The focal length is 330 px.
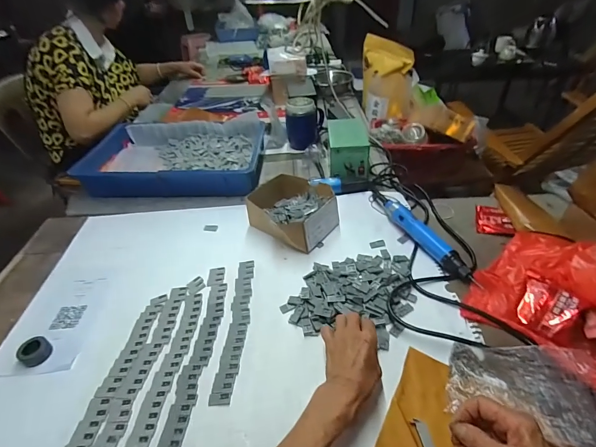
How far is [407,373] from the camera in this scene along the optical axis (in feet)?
1.458

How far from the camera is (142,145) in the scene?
3.350 ft

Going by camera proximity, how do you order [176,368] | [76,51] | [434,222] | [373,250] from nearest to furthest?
[176,368]
[373,250]
[434,222]
[76,51]

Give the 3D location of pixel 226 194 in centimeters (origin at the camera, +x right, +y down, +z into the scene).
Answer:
(-17.5, -7.1, 80.5)

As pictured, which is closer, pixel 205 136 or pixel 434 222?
pixel 434 222

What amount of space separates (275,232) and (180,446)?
36.1cm

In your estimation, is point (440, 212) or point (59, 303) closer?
point (59, 303)

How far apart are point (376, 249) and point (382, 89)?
0.805 metres

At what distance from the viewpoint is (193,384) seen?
447 mm

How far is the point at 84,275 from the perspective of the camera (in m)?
0.611

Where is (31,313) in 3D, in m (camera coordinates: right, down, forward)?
(-0.447, 0.151, 0.554)

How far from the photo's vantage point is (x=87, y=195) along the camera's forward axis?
79.7cm

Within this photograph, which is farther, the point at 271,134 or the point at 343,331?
the point at 271,134

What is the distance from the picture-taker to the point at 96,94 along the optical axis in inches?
47.95

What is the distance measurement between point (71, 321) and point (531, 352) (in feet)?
2.200

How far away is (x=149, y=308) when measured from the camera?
553 mm

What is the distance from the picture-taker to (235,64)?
6.424ft

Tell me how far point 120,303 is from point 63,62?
1.030 meters

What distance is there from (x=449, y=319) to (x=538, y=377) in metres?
0.135

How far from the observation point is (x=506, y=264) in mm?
567

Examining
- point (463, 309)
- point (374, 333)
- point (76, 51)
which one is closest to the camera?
point (374, 333)

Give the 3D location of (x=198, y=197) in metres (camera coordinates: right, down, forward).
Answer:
(-0.245, -0.065, 0.809)

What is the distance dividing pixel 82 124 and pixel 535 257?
1.364m
